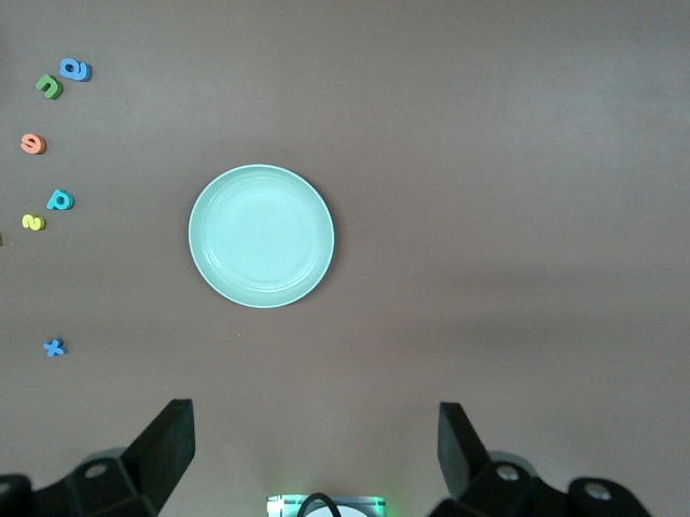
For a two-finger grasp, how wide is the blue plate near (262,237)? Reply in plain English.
The real-world width of the blue plate near (262,237) is close to 19.9 cm.
